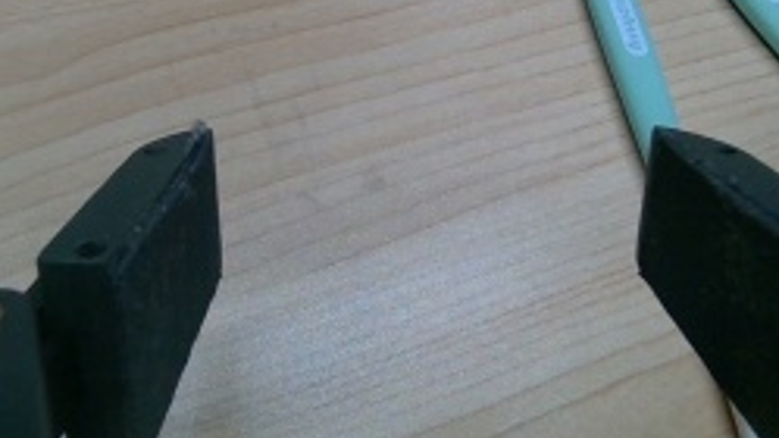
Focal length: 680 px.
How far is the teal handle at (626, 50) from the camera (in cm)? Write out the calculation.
Physical size ~ 1.4 cm
Edge pixels: (605, 58), (652, 41)
Size in the image = sqrt((652 - 605)**2 + (58 - 41)**2) = 50 px
Distance from the camera = focal length * physical size / size in the image = 680 * 1.4 / 50 = 19.0 cm
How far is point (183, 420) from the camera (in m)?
0.134
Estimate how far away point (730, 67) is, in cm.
20.0
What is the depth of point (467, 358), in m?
0.147
